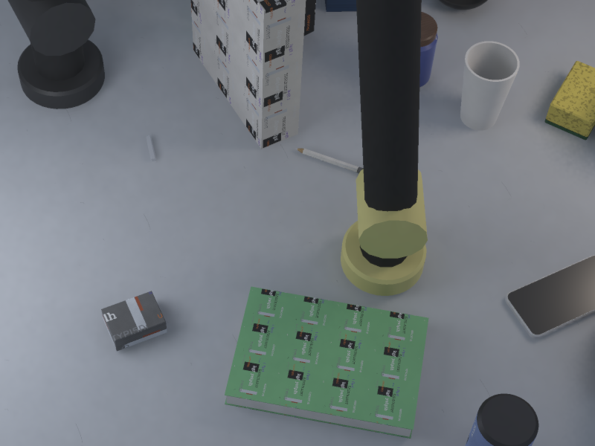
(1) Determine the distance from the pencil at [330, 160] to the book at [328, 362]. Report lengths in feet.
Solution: About 1.0 ft
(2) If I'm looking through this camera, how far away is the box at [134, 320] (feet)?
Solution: About 4.6 ft
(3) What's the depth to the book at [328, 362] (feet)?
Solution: About 4.5 ft
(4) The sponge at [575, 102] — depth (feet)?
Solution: About 5.3 ft
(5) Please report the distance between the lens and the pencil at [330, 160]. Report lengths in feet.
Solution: About 5.2 ft
